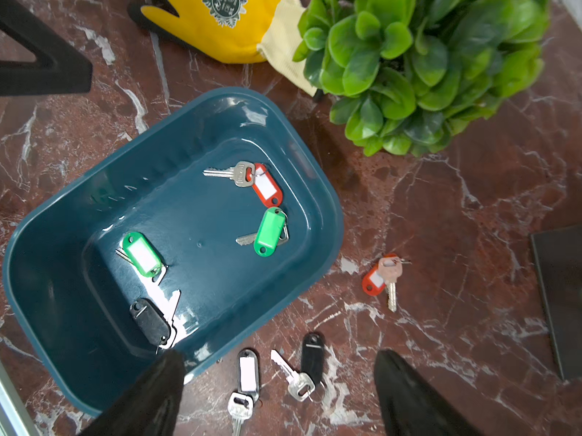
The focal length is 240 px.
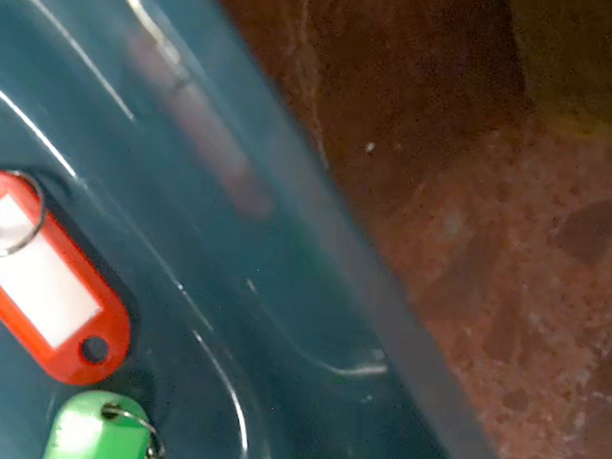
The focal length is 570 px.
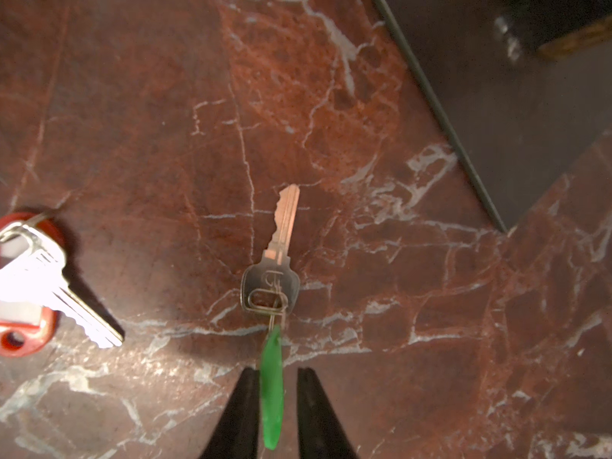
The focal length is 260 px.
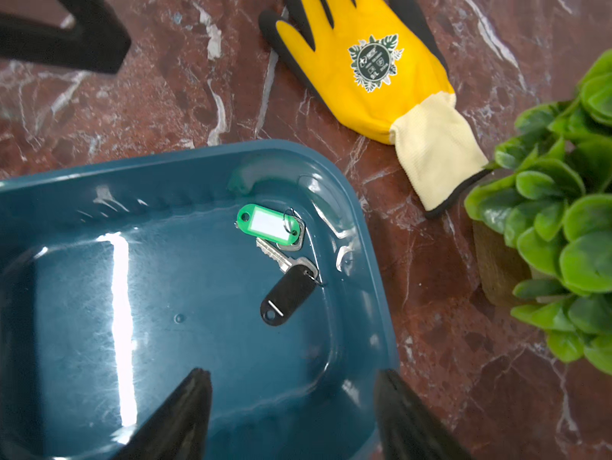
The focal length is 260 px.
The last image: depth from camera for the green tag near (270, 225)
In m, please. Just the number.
0.194
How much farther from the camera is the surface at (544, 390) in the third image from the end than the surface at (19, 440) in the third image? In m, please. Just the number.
0.083
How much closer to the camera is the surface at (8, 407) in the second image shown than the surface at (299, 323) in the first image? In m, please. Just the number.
0.142
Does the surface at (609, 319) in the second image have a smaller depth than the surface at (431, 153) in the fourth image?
yes
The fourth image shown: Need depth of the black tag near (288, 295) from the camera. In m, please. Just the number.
0.191
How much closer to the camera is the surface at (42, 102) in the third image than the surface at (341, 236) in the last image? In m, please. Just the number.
0.084
